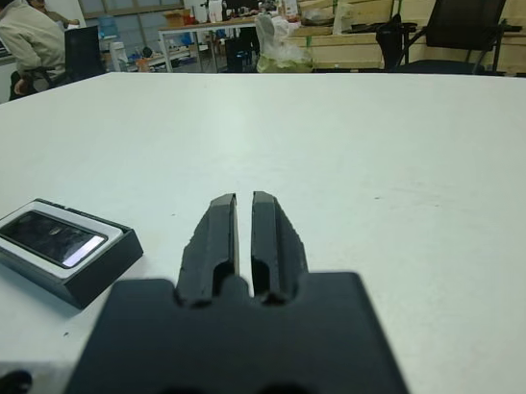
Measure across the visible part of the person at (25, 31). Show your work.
Real size: about 35.9 cm
Opposite edges: (2, 38), (55, 23)
Size in pixels = sqrt((55 - 2)^2 + (38 - 23)^2) = 55 px
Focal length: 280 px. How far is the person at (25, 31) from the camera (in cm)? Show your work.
Depth = focal length * real size / size in pixels = 280 * 35.9 / 55 = 182.8 cm
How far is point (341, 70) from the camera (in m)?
2.37
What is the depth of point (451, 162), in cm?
24.5
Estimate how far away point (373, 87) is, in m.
0.45
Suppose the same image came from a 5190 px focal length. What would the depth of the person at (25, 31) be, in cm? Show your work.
Depth = focal length * real size / size in pixels = 5190 * 35.9 / 55 = 3387.7 cm
